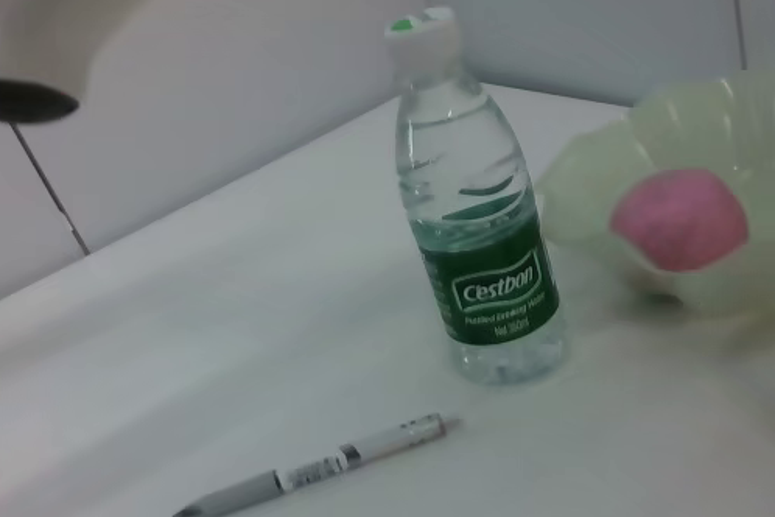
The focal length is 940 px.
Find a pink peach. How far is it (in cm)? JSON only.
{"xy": [679, 221], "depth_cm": 45.5}
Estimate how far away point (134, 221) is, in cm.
84.3
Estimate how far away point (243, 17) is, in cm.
83.2
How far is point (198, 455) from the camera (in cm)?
51.1
